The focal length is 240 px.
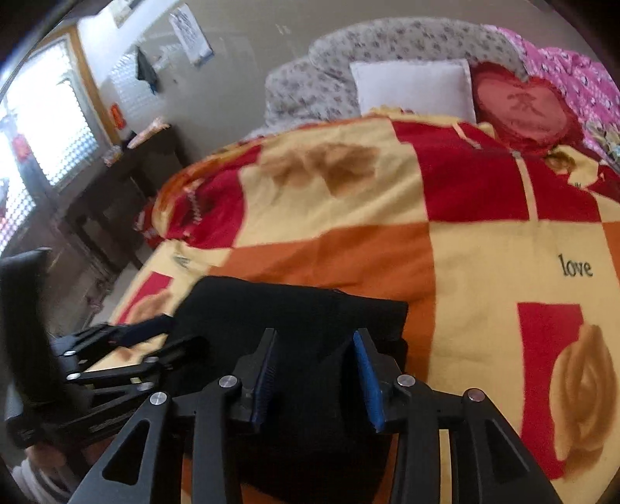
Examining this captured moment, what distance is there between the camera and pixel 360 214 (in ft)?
0.842

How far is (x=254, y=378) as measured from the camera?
80 mm

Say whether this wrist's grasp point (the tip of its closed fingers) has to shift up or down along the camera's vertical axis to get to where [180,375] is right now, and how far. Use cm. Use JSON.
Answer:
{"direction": "down", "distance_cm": 3.7}

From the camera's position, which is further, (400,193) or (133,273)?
(133,273)

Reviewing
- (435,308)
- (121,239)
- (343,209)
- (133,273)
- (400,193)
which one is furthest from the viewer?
(133,273)

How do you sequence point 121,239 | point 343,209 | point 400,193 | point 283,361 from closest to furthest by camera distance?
point 283,361, point 400,193, point 343,209, point 121,239

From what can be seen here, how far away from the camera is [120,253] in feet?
5.600

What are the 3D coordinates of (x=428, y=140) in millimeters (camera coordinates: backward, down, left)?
(-312, -221, -192)

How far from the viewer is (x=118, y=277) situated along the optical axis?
1632 millimetres

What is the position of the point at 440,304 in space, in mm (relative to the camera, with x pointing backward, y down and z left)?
(-176, 24, -106)

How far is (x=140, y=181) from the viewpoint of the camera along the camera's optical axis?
178.1 centimetres

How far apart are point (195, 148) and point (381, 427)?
1917mm

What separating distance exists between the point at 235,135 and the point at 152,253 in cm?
110.5

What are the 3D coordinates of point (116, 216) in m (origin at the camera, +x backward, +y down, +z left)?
(-1.650, -0.551, 1.848)

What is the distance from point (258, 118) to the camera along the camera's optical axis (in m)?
1.163

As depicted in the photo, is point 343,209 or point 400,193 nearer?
point 400,193

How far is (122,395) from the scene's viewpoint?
8.6cm

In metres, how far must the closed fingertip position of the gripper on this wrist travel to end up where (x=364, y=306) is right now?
0.036

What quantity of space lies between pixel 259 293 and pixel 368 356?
0.303 feet

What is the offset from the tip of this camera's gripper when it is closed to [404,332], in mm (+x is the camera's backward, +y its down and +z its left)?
(-42, 7, -70)

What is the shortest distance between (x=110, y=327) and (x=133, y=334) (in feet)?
0.083

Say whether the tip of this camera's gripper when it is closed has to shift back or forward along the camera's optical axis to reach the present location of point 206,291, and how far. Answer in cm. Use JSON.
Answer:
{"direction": "forward", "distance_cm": 5.1}

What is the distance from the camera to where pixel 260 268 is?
259 mm

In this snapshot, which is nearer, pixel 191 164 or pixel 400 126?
pixel 400 126

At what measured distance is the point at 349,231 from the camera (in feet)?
0.829

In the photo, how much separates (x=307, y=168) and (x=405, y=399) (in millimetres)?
285

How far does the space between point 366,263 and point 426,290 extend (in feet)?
0.211
